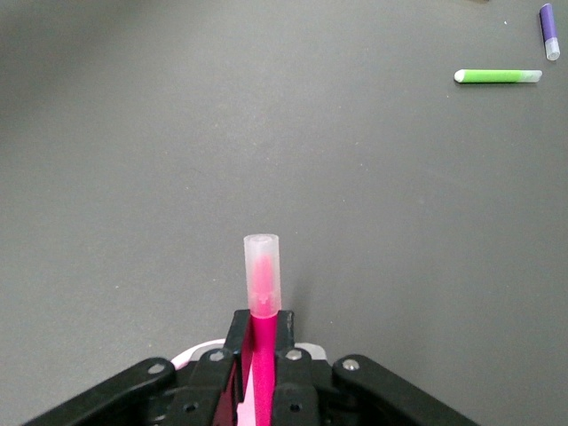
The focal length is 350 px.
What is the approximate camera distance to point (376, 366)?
0.11 meters

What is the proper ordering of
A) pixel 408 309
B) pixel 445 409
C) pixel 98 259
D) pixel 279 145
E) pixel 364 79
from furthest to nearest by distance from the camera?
1. pixel 364 79
2. pixel 279 145
3. pixel 408 309
4. pixel 98 259
5. pixel 445 409

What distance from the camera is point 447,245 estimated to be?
33.8cm

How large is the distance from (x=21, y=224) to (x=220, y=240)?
163 millimetres

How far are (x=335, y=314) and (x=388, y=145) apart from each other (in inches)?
7.93

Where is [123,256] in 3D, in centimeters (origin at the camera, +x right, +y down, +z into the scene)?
(-13.5, 3.2, 28.3)

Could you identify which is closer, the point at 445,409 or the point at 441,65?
the point at 445,409

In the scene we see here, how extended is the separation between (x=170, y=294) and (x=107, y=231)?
0.258 ft

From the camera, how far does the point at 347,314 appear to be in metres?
0.29

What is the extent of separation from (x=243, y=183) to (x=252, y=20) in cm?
24.9

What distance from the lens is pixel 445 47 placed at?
1.592 ft

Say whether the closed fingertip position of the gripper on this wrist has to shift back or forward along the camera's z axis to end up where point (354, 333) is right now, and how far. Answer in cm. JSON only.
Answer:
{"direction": "forward", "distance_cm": 12.1}

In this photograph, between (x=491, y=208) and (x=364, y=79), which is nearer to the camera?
(x=491, y=208)

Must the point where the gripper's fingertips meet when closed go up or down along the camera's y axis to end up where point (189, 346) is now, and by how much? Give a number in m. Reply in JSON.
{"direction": "down", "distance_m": 0.037}

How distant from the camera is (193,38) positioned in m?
0.41

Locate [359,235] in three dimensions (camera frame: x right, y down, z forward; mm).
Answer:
(69, 18, 327)

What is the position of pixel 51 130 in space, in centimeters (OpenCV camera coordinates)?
(-22.4, -8.3, 32.5)

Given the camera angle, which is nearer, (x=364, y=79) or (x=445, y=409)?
(x=445, y=409)

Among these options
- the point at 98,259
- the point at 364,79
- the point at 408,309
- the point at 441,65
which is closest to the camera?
the point at 98,259

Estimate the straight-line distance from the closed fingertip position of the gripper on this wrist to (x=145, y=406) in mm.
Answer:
69

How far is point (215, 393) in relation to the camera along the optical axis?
93 millimetres

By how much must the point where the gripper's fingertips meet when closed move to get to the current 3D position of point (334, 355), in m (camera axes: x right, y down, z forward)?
(0.048, 0.049, 0.111)

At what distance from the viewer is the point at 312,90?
404 millimetres

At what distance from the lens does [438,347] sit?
11.46 inches

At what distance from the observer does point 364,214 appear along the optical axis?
1.112ft

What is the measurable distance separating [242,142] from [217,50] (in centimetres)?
14.0

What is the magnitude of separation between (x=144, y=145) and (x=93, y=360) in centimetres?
19.4
